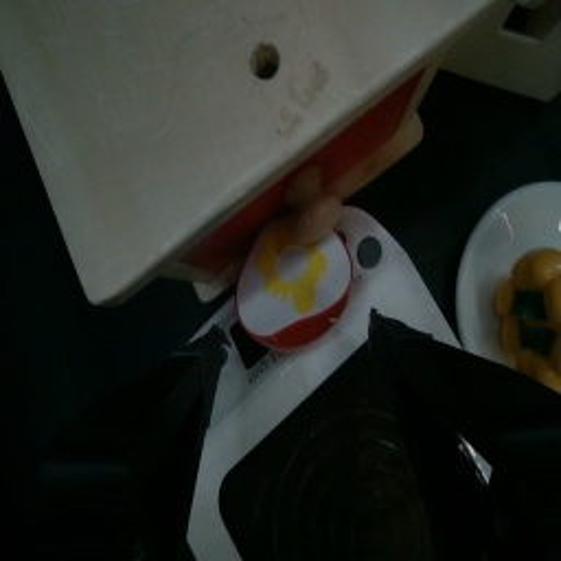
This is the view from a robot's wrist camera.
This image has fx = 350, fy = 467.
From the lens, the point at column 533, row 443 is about 7.1 centimetres away.
